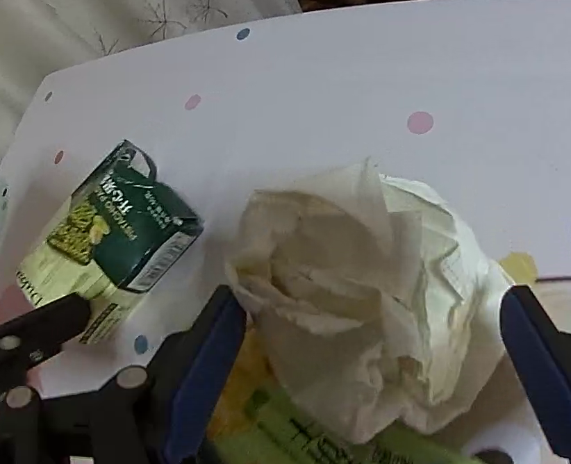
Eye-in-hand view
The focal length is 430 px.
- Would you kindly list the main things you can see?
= Crumpled white paper, a small green box, a green and yellow item, dark gripper parts, patterned fabric
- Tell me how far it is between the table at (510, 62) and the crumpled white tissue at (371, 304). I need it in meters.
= 0.15
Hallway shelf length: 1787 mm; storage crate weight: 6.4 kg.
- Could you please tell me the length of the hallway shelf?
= The hallway shelf is 1787 mm long.
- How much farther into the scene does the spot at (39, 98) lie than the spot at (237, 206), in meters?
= 0.19
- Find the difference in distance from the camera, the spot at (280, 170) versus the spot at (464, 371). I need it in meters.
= 0.09
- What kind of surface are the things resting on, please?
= A white surface with coloured dots
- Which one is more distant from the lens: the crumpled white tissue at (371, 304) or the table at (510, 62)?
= table
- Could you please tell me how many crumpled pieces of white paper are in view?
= There is one crumpled piece of white paper.
